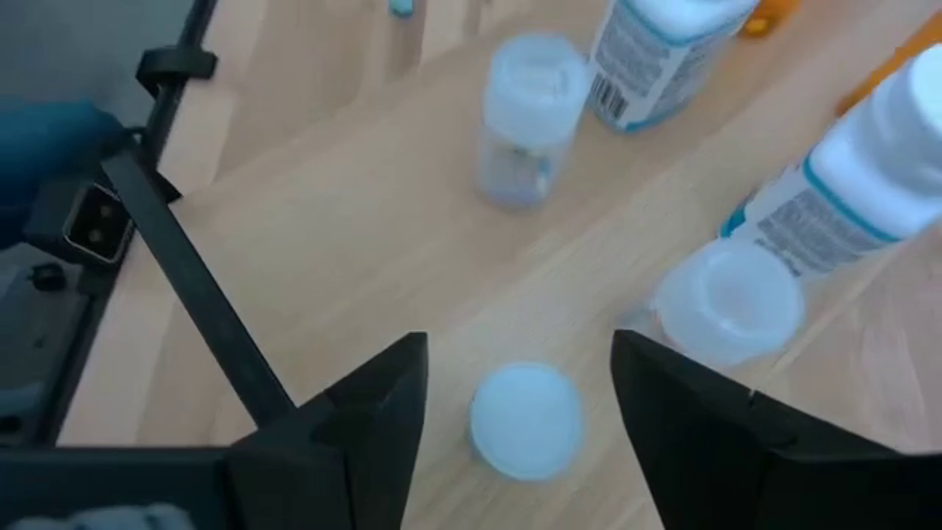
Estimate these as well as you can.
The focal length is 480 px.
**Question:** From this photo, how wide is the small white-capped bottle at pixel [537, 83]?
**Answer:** 2.9 cm

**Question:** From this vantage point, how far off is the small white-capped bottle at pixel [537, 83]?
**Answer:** 13.9 cm

